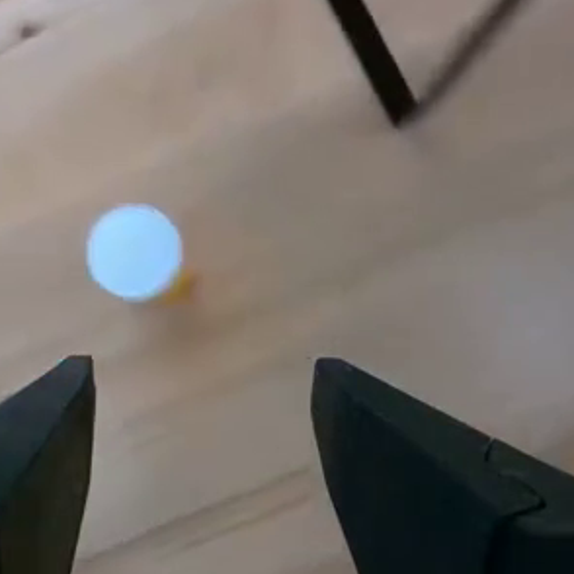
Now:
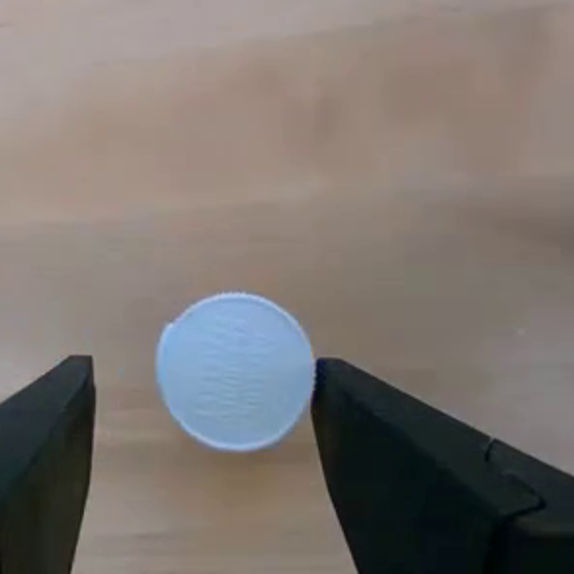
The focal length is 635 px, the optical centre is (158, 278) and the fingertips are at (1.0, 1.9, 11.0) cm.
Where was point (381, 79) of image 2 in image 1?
[186, 65]
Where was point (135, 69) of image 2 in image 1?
[24, 110]
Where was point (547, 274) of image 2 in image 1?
[331, 155]
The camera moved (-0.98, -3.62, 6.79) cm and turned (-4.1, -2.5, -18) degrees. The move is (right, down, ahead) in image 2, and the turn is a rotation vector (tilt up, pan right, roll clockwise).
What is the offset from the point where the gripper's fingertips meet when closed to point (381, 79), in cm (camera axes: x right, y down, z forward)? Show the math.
Same point in image 1: (186, 65)
Lens distortion: small
Corrected for the turn = (186, 65) rotated by (4.1, 2.5, 18) degrees = (288, 37)
Disparity in x = 288 - 381 = -93 px
Pixels from centre = 288 - 158 = 130 px
Depth = (focal length × move right - pixels from centre × move ahead) / disparity = (635 × (-0.98) - 130 × 6.79) / (-93) = (-622.3 - 882.7) / (-93) = -1505 / (-93) = 16.2 cm
Right of the camera = (x - centre x) × depth / focal length = (381 - 158) × 16.2 / 635 = 5.7 cm
Down from the camera = (y - centre y) × depth / focal length = (79 - 278) × 16.2 / 635 = -5.1 cm
From the fingertips = (right, down, depth) - fingertips = (5.7, -5.1, 16.2) - (1.0, 1.9, 11.0) = (4.7, -7.0, 5.2) cm
Between the fingers? no
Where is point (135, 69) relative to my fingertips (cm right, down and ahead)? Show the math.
Same point in image 1: (24, 110)
Lens distortion: small
Corrected for the turn = (24, 110) rotated by (4.1, 2.5, 18) degrees = (116, 33)
Disparity in y = 33 - 69 = -36 px
Pixels from centre = 33 - 278 = -245 px
Depth = (focal length × move down - pixels from centre × move ahead) / disparity = (635 × (-3.62) - (-245) × 6.79) / (-36) = (-2298.7 - (-1663.55)) / (-36) = -635.15 / (-36) = 17.6 cm
Right of the camera = (x - centre x) × depth / focal length = (135 - 158) × 17.6 / 635 = -0.6 cm
Down from the camera = (y - centre y) × depth / focal length = (69 - 278) × 17.6 / 635 = -5.8 cm
From the fingertips = (right, down, depth) - fingertips = (-0.6, -5.8, 17.6) - (1.0, 1.9, 11.0) = (-1.6, -7.7, 6.6) cm
Between the fingers? no
